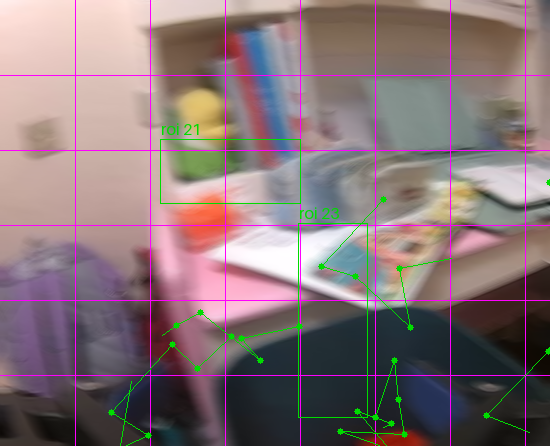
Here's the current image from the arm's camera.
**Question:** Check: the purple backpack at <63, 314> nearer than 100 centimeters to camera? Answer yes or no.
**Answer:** Yes

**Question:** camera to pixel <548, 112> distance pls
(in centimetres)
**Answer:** 99.0

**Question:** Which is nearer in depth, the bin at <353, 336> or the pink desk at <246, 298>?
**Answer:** bin

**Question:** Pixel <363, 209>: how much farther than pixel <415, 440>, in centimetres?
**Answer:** 18.8

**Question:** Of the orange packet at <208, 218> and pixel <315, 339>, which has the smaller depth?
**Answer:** pixel <315, 339>

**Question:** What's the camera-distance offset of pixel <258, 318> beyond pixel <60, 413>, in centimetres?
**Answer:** 35.6

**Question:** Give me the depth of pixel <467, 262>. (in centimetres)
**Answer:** 50.7

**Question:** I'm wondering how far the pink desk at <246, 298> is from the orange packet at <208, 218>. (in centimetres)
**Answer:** 23.3

